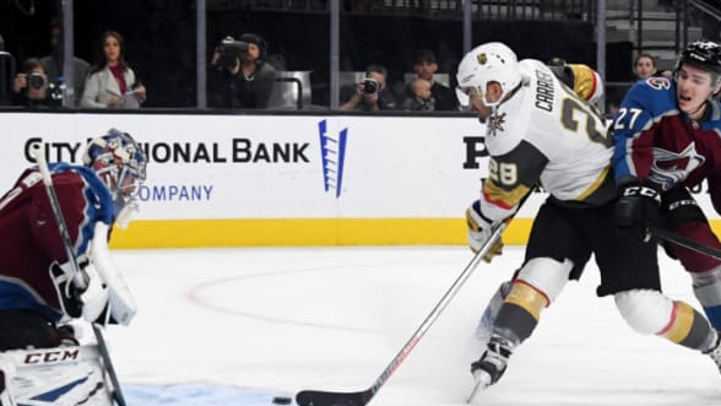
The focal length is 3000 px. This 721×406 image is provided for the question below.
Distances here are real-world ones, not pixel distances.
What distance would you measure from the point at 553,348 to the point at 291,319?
1.60 meters

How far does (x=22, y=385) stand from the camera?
7.21m

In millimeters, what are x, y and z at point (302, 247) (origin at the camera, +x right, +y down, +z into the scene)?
(-332, 252, 17126)

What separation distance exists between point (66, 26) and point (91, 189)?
9.49 metres

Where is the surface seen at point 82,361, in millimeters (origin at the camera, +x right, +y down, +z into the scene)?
(-689, 393, 7459)

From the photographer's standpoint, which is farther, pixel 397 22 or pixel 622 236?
pixel 397 22

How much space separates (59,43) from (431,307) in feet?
15.4

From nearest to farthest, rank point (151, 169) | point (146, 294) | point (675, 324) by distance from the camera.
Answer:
point (675, 324) → point (146, 294) → point (151, 169)

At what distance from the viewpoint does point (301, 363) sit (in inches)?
369

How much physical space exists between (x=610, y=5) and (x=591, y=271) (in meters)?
5.65

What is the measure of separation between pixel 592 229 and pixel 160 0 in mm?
9346

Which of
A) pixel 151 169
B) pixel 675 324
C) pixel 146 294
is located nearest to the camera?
pixel 675 324

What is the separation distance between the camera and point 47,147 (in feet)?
53.4

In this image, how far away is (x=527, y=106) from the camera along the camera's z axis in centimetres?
806

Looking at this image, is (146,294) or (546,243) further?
(146,294)

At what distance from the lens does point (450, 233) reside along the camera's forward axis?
1758 cm

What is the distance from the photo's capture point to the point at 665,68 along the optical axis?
19308 mm

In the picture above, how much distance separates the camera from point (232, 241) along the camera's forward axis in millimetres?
17033

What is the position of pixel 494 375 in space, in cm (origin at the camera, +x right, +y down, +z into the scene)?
(36, 46, 795)

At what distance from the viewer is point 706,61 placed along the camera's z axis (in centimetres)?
834

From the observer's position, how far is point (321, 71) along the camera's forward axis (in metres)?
17.8

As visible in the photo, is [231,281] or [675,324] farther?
[231,281]

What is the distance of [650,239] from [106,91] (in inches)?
349
